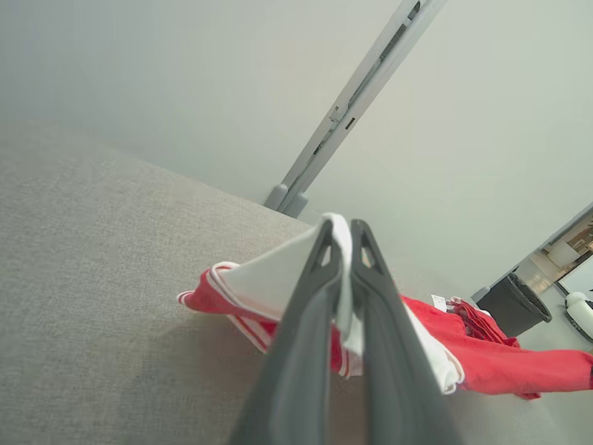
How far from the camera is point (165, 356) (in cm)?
24.3

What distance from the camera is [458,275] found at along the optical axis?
4.003ft

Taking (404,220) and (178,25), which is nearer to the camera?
(178,25)

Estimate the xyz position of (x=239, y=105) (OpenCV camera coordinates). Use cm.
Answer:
(-13.0, -27.4, 71.3)

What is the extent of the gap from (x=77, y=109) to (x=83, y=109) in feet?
0.040

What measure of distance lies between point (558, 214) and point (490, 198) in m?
0.380

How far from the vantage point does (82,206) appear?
30.5 cm

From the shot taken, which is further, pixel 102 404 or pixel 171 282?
pixel 171 282

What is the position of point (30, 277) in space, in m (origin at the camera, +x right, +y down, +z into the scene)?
(-0.192, 0.040, 0.236)

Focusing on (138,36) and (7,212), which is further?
(138,36)

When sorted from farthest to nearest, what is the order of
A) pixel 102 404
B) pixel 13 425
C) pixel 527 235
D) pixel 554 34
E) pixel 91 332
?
1. pixel 527 235
2. pixel 554 34
3. pixel 91 332
4. pixel 102 404
5. pixel 13 425

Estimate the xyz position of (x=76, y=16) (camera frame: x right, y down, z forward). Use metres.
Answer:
(-0.409, -0.384, 0.576)

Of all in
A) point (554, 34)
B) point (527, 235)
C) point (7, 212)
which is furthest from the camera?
point (527, 235)

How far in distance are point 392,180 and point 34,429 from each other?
0.875 metres

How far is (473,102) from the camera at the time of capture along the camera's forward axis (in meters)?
0.766

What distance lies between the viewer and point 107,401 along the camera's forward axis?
20.8 cm

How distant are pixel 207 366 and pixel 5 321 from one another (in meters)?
0.135

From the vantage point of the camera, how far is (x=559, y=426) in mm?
485

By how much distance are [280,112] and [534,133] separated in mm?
788

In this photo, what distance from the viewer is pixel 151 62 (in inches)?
25.12

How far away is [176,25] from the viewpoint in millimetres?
602

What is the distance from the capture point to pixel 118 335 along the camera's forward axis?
23.9cm

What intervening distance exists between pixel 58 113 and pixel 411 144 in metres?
0.848
